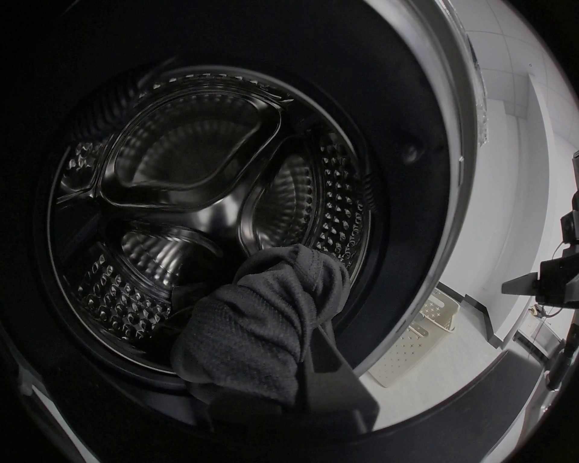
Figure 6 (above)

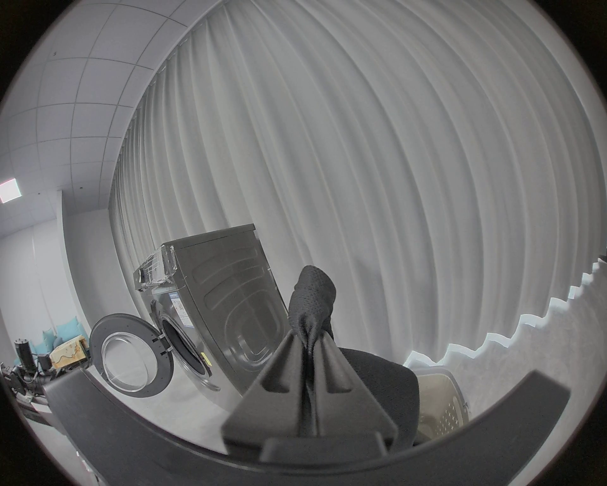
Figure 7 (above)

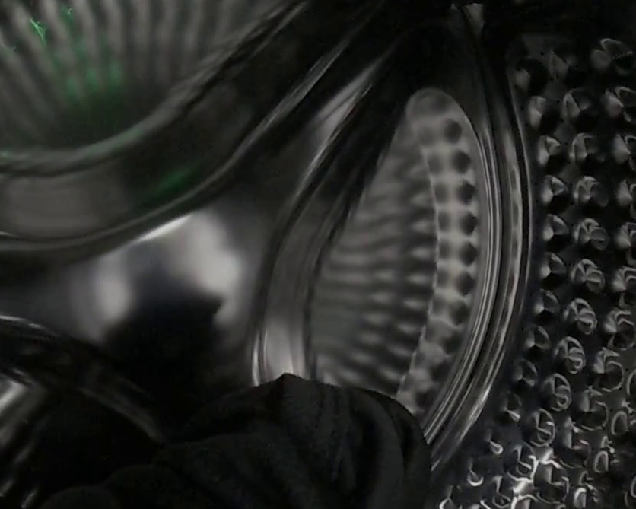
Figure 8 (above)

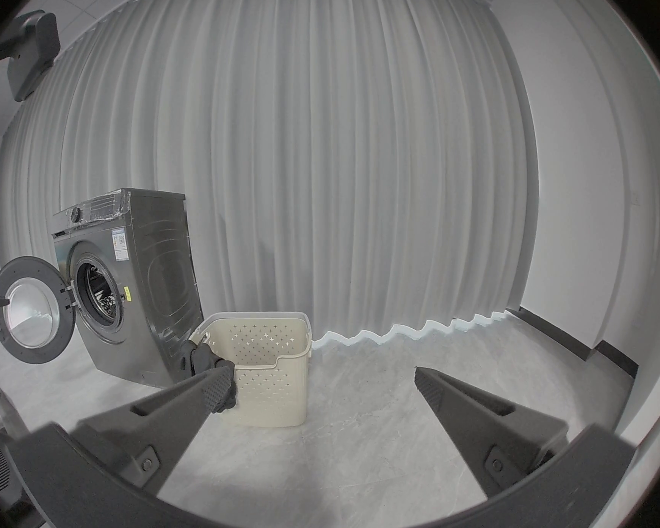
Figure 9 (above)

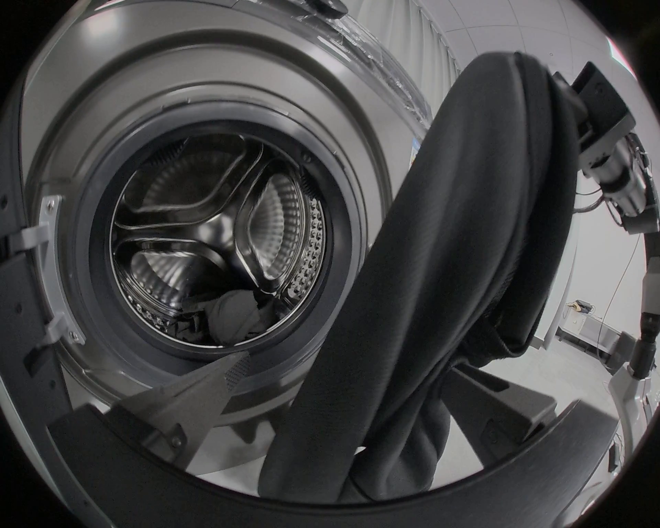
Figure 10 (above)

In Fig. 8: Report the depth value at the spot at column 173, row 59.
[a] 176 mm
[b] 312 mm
a
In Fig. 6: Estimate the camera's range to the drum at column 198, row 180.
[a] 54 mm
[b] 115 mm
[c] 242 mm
c
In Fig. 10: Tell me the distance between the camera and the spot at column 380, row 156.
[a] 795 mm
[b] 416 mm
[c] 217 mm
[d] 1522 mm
c
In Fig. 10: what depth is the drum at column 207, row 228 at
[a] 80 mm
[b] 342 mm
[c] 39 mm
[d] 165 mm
b
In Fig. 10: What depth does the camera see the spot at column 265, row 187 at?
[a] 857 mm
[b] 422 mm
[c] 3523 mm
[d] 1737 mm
b
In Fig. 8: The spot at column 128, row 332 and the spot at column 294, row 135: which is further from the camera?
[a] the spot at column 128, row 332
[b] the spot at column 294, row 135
b
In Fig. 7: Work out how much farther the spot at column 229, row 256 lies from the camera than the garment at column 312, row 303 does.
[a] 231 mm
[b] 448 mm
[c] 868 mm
b
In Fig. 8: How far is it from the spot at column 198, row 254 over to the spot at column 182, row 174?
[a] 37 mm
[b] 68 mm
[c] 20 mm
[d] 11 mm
a
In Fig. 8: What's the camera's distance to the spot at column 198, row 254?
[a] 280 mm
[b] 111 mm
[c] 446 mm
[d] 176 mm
d
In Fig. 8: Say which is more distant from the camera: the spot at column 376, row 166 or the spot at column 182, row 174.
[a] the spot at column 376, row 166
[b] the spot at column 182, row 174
a
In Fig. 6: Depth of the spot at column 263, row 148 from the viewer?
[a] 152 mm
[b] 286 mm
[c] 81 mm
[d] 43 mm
b
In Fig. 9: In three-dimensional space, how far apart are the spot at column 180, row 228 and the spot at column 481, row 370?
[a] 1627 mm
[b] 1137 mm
a
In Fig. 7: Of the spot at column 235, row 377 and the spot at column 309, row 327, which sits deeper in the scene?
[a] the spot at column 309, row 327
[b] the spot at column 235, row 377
b
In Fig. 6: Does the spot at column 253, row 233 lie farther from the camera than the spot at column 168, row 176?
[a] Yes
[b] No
a
